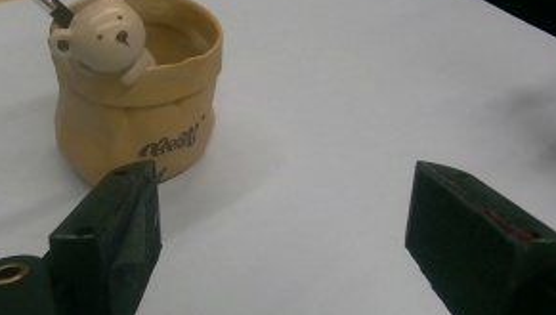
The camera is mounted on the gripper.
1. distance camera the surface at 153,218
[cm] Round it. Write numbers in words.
nine centimetres
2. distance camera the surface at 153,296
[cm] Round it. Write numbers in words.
eighteen centimetres
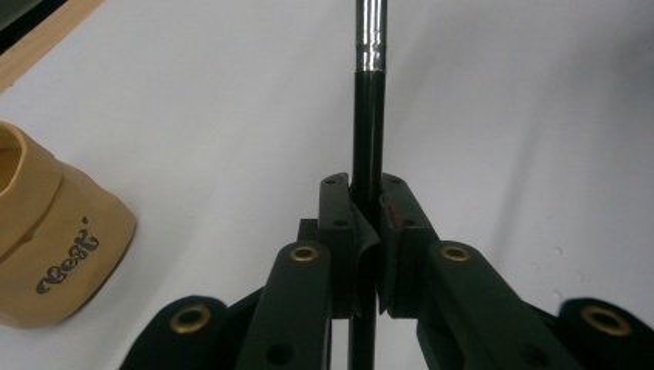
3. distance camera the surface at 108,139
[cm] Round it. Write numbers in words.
twenty-five centimetres
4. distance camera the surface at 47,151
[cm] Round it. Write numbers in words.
sixteen centimetres
